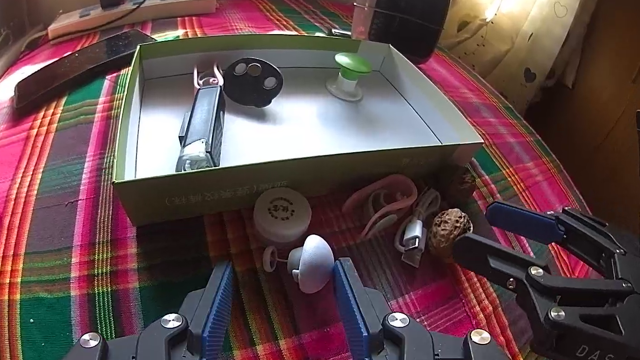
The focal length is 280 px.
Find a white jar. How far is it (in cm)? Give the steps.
Pixel: (283, 214)
Opposite edges: (254, 207), (308, 225)
Size in the image = sqrt((308 - 254)^2 + (225 - 207)^2) = 57 px
Real size ≈ 2.6 cm
Distance from the camera = focal length * real size / size in the image = 280 * 2.6 / 57 = 12.8 cm
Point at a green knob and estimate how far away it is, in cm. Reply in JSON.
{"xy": [347, 74], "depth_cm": 21.1}
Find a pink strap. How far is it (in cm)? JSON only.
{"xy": [380, 203], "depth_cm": 15.0}
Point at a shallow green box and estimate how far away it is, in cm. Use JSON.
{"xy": [209, 197], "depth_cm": 12.8}
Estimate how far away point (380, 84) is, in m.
0.255
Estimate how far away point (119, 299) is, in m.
0.108
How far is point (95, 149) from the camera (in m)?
0.158
